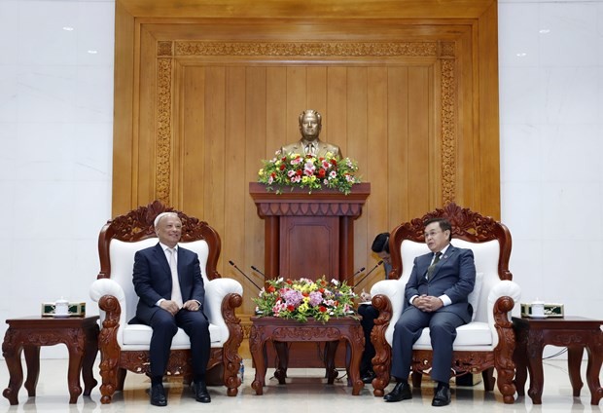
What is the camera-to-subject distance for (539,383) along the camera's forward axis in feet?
15.9

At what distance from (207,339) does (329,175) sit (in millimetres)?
2063

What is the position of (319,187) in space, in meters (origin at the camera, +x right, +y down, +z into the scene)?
(0.15, -0.16, 6.41)

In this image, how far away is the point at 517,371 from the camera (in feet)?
16.8

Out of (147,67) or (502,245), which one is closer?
(502,245)

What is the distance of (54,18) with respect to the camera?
747 centimetres

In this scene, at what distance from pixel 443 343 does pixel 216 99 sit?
378cm

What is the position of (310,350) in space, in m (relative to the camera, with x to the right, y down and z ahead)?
(0.08, 1.18, 6.28)

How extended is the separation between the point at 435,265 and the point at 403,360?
2.48 feet

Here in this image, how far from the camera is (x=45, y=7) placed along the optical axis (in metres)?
7.48

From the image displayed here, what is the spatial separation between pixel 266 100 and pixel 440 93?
1.73 metres

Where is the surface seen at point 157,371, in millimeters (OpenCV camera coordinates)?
(-909, 1037, 4785)

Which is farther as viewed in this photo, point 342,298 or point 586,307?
point 586,307

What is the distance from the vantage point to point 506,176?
7445mm

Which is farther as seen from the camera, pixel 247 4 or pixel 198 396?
pixel 247 4

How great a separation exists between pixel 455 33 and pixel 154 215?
3.72m

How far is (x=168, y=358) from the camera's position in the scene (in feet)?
16.1

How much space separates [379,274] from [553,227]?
5.74ft

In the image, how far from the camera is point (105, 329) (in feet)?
16.0

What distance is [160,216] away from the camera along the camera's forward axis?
17.6 ft

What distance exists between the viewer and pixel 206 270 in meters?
5.62
